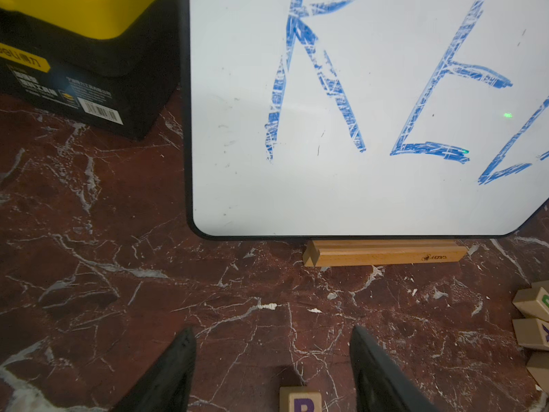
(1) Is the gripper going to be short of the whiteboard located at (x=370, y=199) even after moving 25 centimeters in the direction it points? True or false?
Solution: false
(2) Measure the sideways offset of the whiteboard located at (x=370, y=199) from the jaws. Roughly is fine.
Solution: Maybe 9 centimeters right.
